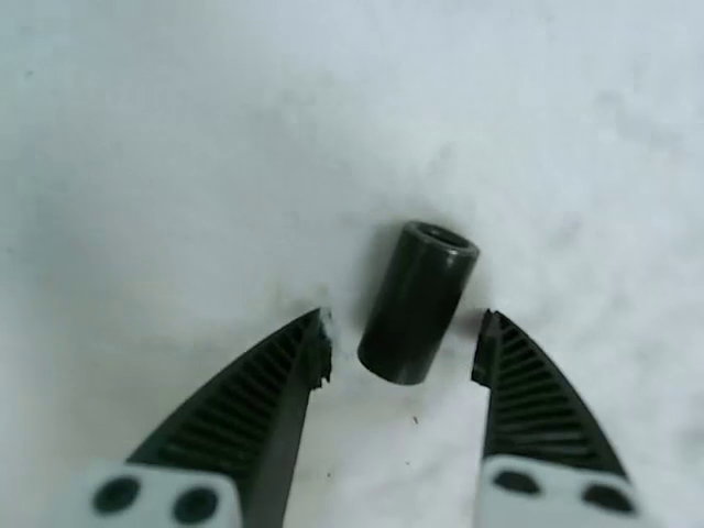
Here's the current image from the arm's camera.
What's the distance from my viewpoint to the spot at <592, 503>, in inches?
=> It's 2.8 in away.
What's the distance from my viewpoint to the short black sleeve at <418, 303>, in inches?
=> It's 4.5 in away.
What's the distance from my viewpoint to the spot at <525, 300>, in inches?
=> It's 4.8 in away.
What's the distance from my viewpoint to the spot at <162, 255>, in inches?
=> It's 5.4 in away.
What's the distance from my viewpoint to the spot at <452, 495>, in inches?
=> It's 5.5 in away.
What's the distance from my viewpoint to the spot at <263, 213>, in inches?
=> It's 5.1 in away.
